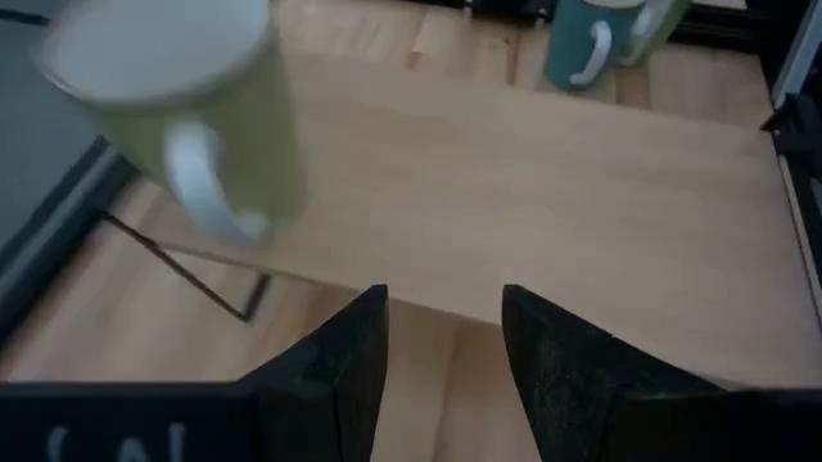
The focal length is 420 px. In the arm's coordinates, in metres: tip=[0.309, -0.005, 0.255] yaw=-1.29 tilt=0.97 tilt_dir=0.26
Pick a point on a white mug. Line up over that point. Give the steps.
White mug: at (170, 64)
Where the gripper would land: (426, 414)
Offset right in the image ≈ -0.112 m
Offset up in the image ≈ 0.109 m
Image right, in the arm's axes = (cos(yaw), sin(yaw)) = (cos(-1.29), sin(-1.29)) = (0.277, -0.961)
Image up, in the arm's axes = (-sin(yaw), cos(yaw)) = (0.961, 0.277)
Move = offset right * image right + offset up * image up = -0.112 * (0.277, -0.961) + 0.109 * (0.961, 0.277) = (0.074, 0.138) m
New position = tip + move = (0.309, -0.005) + (0.074, 0.138) = (0.383, 0.133) m
Distance to move = sqrt(0.074^2 + 0.138^2) = 0.157 m
Lined up already (within 0.02 m)? 0.157 >= 0.02, so no
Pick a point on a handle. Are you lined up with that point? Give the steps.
Handle: at (193, 140)
Where the gripper would land: (426, 414)
Offset right in the image ≈ -0.098 m
Offset up in the image ≈ 0.078 m
Image right, in the arm's axes = (cos(yaw), sin(yaw)) = (cos(-1.29), sin(-1.29)) = (0.277, -0.961)
Image up, in the arm's axes = (-sin(yaw), cos(yaw)) = (0.961, 0.277)
Move = offset right * image right + offset up * image up = -0.098 * (0.277, -0.961) + 0.078 * (0.961, 0.277) = (0.048, 0.116) m
New position = tip + move = (0.309, -0.005) + (0.048, 0.116) = (0.357, 0.111) m
Distance to move = sqrt(0.048^2 + 0.116^2) = 0.126 m
Lined up (within 0.02 m)? 0.126 >= 0.02, so no
